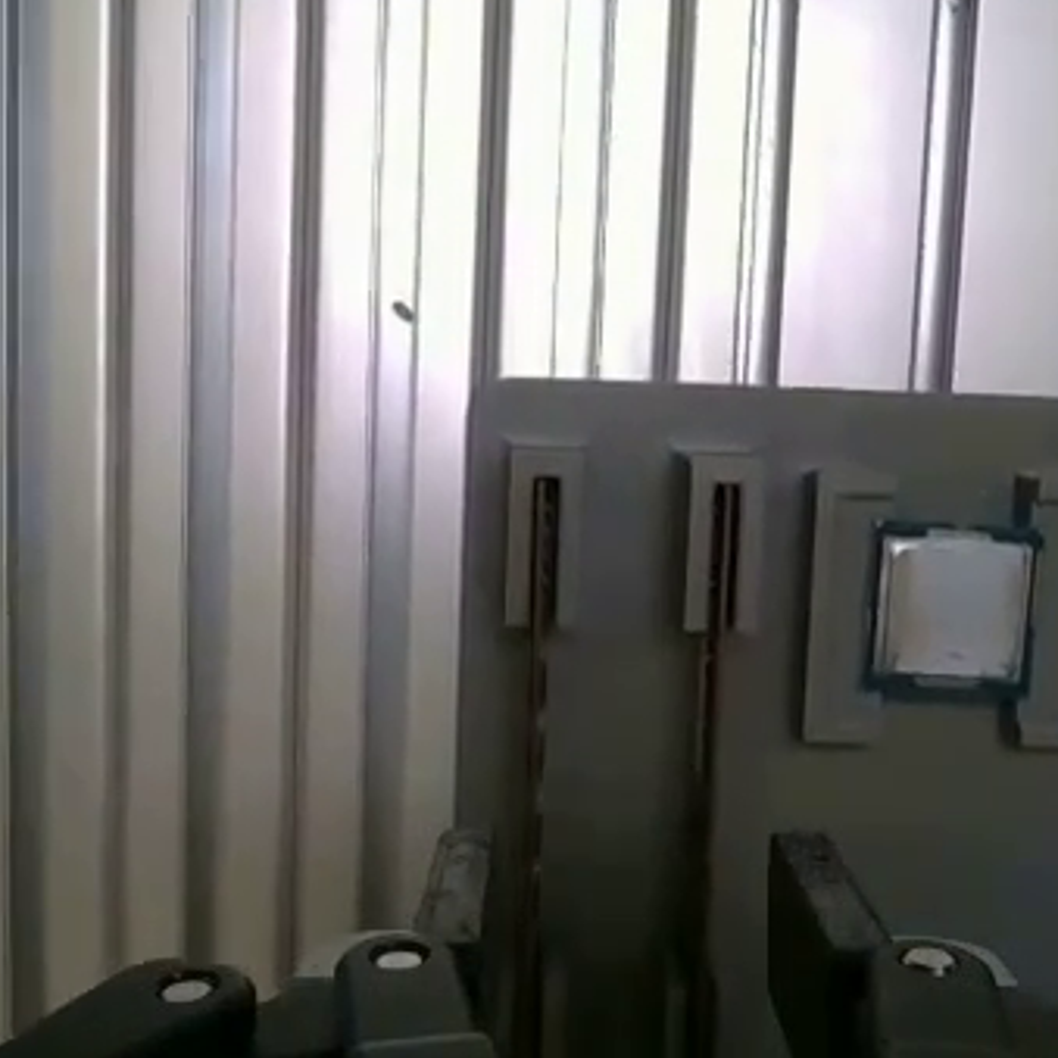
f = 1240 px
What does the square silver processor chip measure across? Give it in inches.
1.3 in
